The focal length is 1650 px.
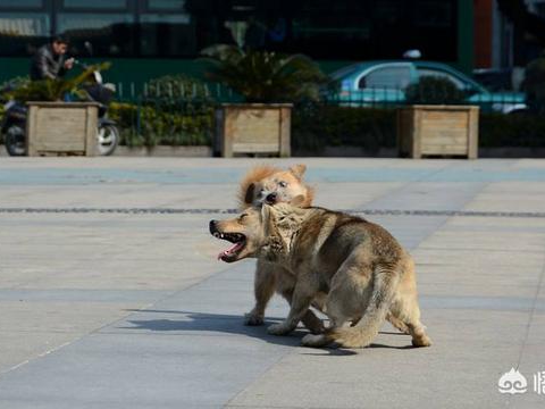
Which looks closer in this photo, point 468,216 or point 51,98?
point 468,216

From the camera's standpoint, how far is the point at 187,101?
1142 inches

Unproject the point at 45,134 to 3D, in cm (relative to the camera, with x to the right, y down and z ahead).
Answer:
(-376, -116, 2746)

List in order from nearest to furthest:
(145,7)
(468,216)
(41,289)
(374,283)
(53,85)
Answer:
(374,283) < (41,289) < (468,216) < (53,85) < (145,7)

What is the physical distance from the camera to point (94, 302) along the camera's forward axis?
35.1 ft

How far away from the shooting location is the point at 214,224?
912 centimetres

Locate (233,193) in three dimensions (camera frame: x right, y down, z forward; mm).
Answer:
(-473, -130, 19956)

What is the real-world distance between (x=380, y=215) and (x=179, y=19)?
1648 centimetres

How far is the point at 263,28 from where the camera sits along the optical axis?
33.0m

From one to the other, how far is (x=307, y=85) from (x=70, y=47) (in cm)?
602

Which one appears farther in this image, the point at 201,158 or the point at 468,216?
the point at 201,158

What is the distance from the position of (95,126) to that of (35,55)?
74.3 inches

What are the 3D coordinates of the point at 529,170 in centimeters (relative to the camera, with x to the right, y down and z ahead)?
(389, -51, 2498)

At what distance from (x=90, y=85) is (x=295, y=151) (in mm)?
3732

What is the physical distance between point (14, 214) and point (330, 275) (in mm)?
8554

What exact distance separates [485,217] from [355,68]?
51.7 ft

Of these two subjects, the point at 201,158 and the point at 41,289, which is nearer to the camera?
the point at 41,289

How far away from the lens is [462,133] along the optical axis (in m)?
28.0

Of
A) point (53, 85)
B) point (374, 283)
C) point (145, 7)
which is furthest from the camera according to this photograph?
point (145, 7)

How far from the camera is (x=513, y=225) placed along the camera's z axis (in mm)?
16314

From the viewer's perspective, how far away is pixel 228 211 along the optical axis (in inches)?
680

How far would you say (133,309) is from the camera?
10427 millimetres

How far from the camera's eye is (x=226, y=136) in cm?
2791
